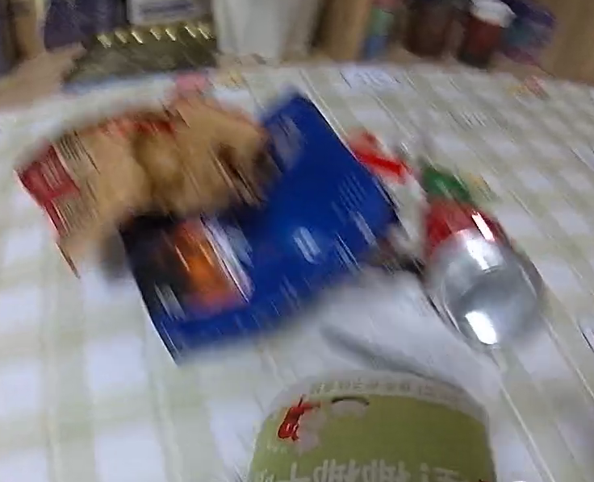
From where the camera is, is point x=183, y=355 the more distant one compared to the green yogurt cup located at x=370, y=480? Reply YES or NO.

YES

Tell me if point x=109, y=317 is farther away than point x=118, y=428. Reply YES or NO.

YES

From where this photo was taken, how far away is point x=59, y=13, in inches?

25.9

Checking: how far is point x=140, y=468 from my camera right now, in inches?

8.8

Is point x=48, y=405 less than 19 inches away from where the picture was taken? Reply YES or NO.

YES

